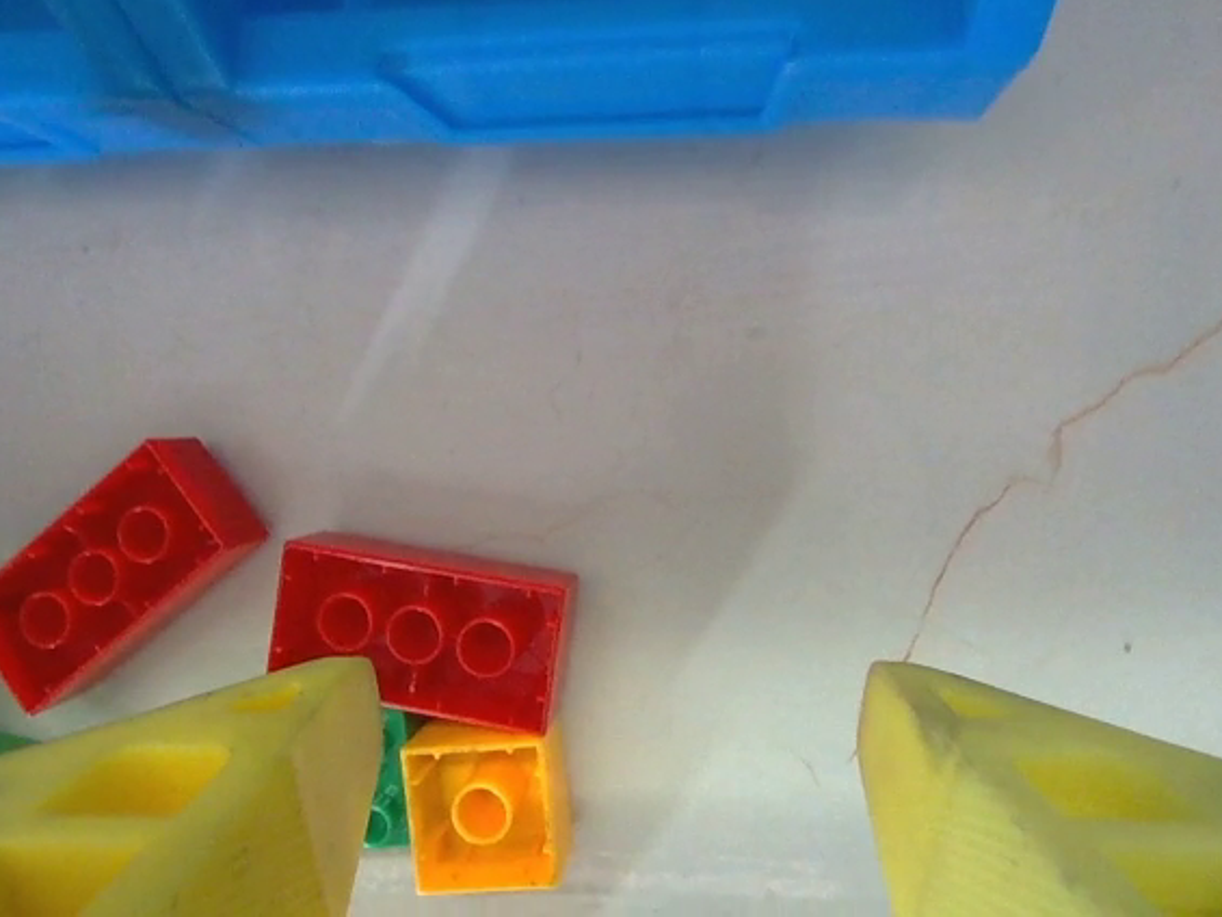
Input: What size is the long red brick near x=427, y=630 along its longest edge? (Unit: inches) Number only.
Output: 2.5
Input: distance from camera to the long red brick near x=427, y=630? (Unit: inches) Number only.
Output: 7.3
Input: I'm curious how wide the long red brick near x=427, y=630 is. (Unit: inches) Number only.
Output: 1.3
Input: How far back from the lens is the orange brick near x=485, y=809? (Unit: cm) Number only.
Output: 18.4
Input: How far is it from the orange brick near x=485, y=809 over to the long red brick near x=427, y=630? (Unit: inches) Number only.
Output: 1.6
